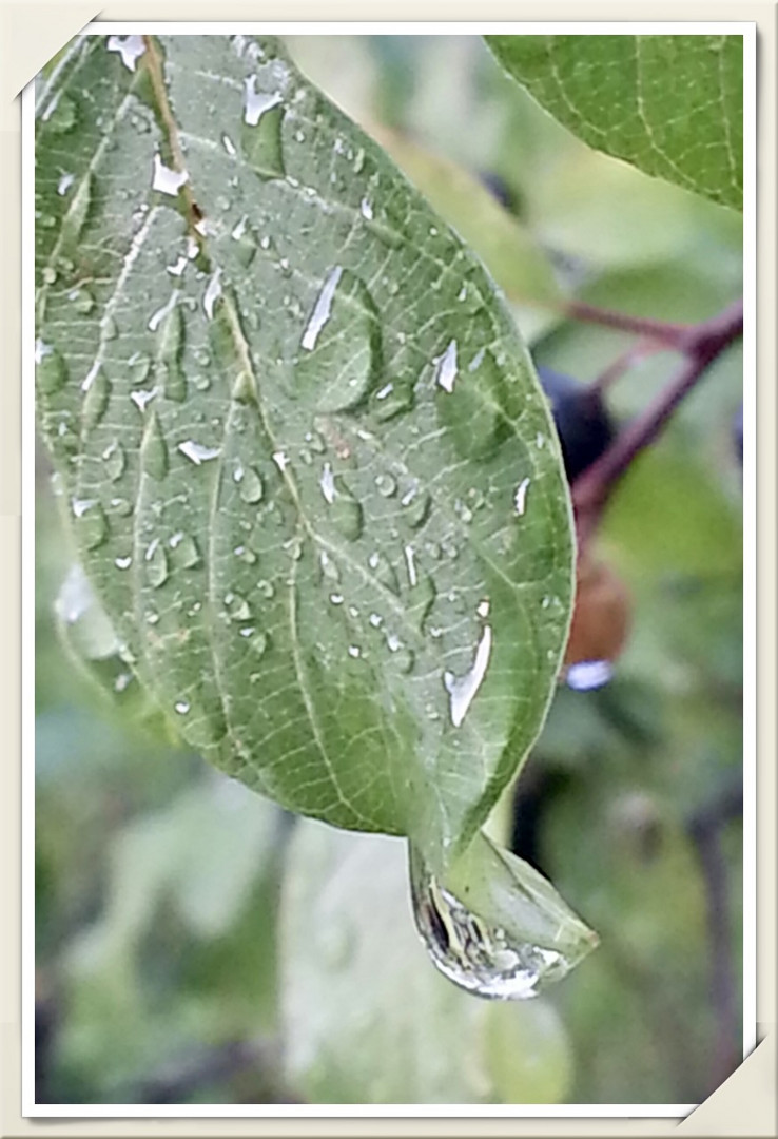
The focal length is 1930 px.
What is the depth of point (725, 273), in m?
0.12
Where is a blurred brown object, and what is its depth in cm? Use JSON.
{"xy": [598, 614], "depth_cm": 12.4}
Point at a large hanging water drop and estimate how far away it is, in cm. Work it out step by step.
Position in the image: (496, 923)
Edge pixels: (411, 872), (570, 968)
Size in pixels = sqrt((570 - 411)^2 + (968 - 872)^2) = 186 px
Real size: about 1.1 cm
Distance from the camera = focal length * real size / size in pixels = 1930 * 1.1 / 186 = 11.4 cm
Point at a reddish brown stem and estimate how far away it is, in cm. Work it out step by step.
Position in the image: (654, 414)
Edge pixels: (579, 542), (738, 301)
Size in pixels = sqrt((738 - 579)^2 + (542 - 301)^2) = 289 px
Real size: about 1.9 cm
Distance from the camera = focal length * real size / size in pixels = 1930 * 1.9 / 289 = 12.7 cm
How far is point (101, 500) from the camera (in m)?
0.11
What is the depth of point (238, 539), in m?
0.11
